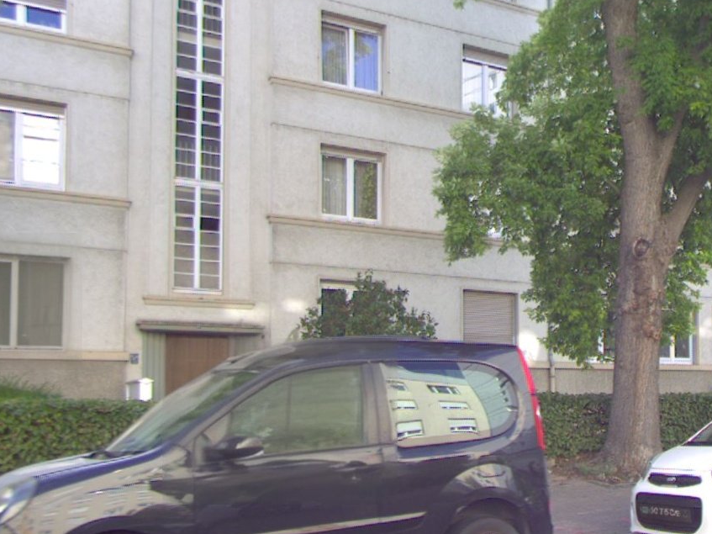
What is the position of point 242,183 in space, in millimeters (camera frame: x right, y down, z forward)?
(-2405, -1714, 19031)

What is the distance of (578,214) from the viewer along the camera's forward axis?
14239 millimetres

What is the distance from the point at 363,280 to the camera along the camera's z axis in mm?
16578

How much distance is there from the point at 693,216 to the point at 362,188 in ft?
30.0

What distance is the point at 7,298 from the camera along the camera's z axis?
56.0 ft

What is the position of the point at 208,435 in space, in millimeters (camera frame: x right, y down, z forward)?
(-805, 903, 4733)

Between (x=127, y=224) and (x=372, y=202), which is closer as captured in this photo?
(x=127, y=224)

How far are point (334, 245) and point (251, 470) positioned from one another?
14.6 meters

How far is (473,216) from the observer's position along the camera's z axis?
12.9 metres

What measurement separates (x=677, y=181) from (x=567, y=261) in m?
2.35

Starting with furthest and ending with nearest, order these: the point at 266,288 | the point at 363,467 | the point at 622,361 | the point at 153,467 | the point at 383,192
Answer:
1. the point at 383,192
2. the point at 266,288
3. the point at 622,361
4. the point at 363,467
5. the point at 153,467

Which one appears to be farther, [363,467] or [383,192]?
[383,192]

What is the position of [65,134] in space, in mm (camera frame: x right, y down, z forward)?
(-5557, -2416, 17667)

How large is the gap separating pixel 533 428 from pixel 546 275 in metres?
8.97

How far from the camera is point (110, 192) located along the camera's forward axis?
1778cm

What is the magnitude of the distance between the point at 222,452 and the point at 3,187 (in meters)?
13.9

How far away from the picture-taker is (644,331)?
39.2ft

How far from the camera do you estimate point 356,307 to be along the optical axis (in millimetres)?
16700

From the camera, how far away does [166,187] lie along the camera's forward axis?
61.0ft

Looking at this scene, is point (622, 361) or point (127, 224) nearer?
point (622, 361)

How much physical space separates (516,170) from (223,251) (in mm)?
7740

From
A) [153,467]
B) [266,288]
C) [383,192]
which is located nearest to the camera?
[153,467]

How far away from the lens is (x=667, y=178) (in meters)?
13.7
